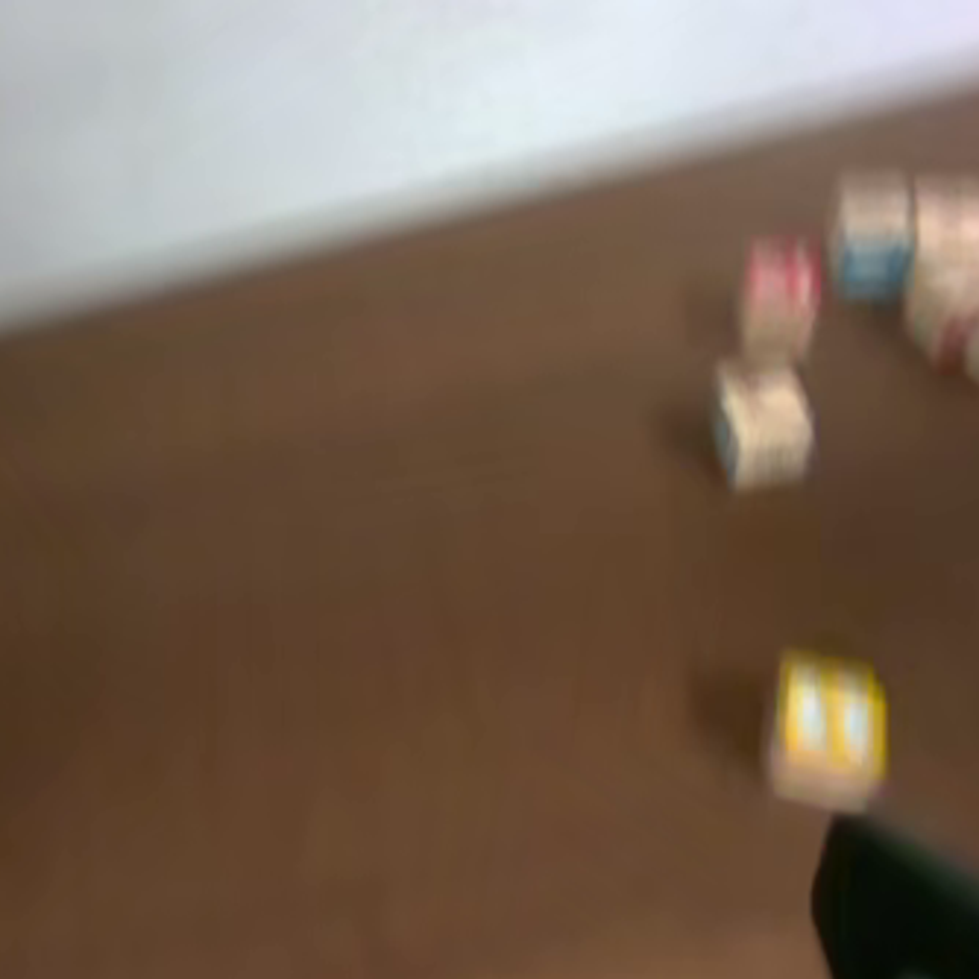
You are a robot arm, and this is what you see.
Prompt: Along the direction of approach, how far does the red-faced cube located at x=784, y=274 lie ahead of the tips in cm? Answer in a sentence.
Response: The forward distance from the fingertips along the approach axis to the red-faced cube located at x=784, y=274 is 38.6 cm.

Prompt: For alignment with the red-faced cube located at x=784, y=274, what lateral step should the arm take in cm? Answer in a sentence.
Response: The arm's lateral step to align the jaws with the red-faced cube located at x=784, y=274 is 20.2 cm right.

